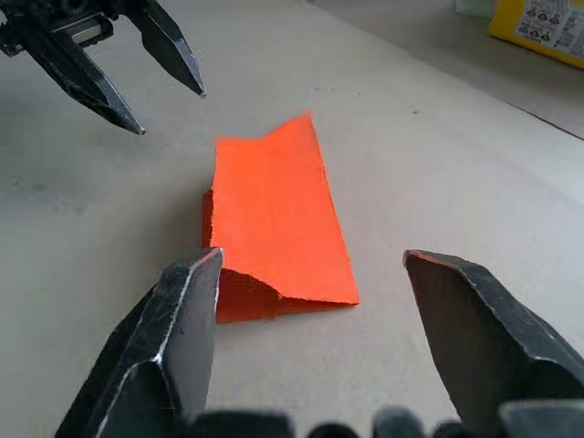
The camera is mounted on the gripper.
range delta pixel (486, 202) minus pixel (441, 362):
114 mm
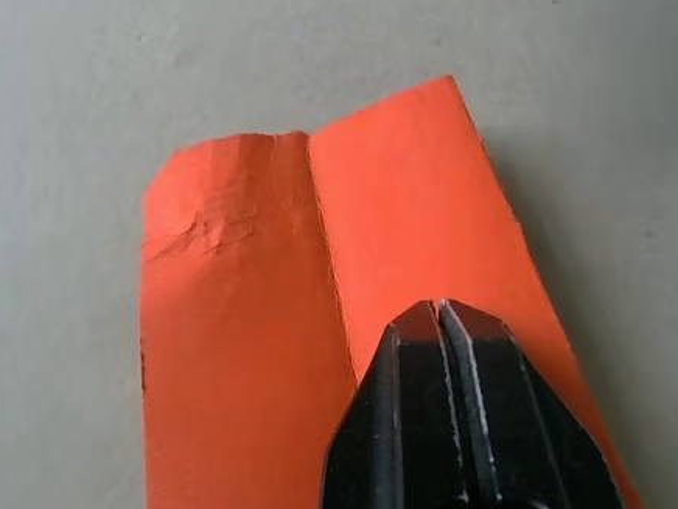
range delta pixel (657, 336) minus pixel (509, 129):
-30 mm
